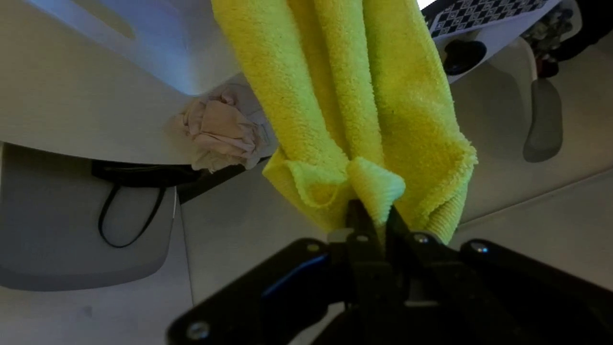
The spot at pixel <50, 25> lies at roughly 52 cm from the camera.
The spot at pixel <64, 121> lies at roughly 71 cm from the camera.
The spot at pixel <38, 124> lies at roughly 70 cm from the camera.
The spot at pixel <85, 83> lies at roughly 63 cm from the camera.
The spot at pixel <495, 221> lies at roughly 164 cm from the camera.
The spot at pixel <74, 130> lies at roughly 74 cm from the camera.
